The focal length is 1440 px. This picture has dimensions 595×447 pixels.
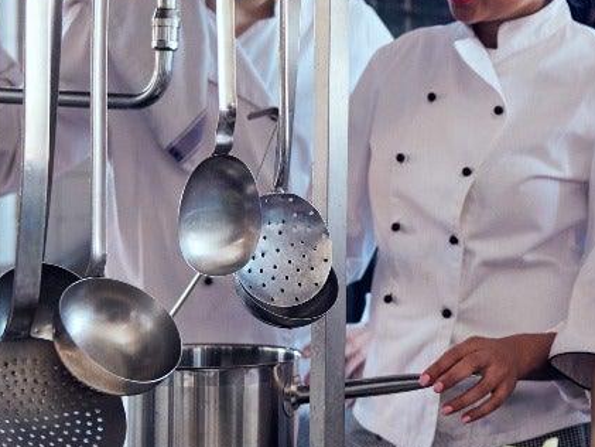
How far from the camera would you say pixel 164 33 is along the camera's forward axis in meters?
1.40

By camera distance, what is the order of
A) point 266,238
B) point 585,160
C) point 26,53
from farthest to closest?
point 585,160 → point 266,238 → point 26,53

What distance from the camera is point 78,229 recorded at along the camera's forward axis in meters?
6.29

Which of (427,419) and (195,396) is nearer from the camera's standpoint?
(195,396)

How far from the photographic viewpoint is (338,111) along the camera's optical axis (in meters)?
1.41

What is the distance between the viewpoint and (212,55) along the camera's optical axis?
225 cm

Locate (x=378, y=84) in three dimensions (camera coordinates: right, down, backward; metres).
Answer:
(0.12, -0.21, -2.19)

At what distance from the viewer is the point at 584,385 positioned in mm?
1608

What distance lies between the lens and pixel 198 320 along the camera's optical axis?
2.22 m

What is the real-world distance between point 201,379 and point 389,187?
28.3 inches

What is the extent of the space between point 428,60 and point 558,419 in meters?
0.57

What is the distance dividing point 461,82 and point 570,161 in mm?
208

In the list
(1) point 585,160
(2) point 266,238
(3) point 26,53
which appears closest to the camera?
(3) point 26,53

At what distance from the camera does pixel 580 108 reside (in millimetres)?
1953

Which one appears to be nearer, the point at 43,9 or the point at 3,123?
the point at 43,9

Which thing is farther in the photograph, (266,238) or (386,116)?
(386,116)

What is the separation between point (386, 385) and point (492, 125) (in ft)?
2.07

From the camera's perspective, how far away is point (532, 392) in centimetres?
191

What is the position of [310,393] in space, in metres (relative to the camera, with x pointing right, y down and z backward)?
(0.01, 0.17, -1.44)

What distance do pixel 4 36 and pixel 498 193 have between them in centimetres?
449

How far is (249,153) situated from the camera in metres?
2.21

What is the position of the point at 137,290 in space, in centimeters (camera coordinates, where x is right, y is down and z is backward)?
(-13, 6, -124)

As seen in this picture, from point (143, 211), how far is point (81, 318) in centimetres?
107
